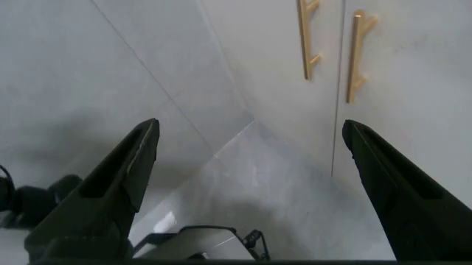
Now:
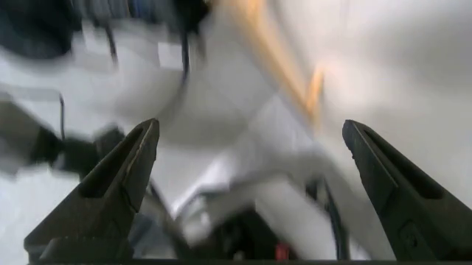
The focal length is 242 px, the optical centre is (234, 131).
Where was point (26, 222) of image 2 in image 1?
out of view
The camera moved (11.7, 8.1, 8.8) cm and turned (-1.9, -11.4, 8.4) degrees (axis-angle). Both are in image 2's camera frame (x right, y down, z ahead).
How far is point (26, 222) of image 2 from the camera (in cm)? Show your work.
Match in image 1: out of view, so can't triangulate
Depth by eye ≈ 73.8 cm
